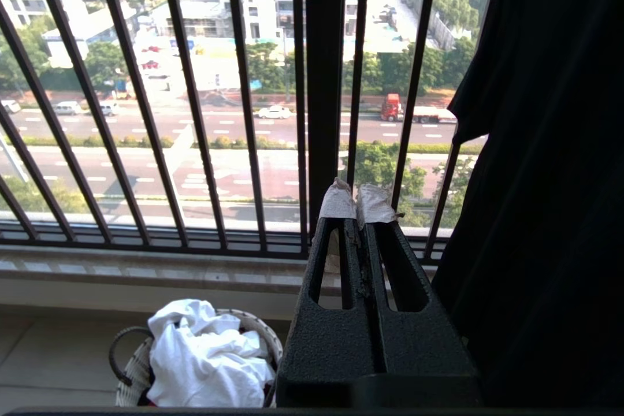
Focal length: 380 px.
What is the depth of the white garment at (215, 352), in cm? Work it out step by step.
Physical span: about 27.9 cm
Edge pixels: (150, 352), (267, 353)
Span in pixels = sqrt((267 - 150)^2 + (353 - 352)^2) = 117 px
Depth = focal length * physical span / span in pixels = 380 * 27.9 / 117 = 90.6 cm
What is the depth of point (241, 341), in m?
0.929
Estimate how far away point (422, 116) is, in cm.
92.6
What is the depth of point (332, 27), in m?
0.799
